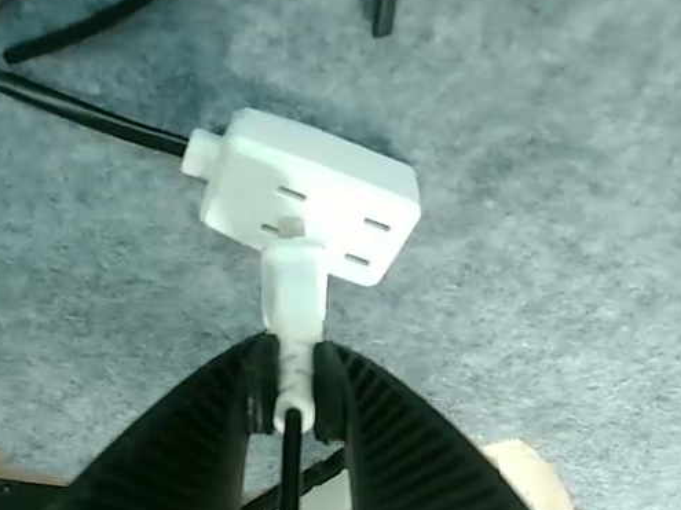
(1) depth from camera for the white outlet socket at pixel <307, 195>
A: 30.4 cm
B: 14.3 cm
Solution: B
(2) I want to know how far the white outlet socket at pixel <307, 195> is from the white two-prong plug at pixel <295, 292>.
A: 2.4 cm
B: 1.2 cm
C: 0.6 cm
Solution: A
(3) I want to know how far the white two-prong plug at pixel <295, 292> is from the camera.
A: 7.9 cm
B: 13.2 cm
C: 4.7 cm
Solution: B
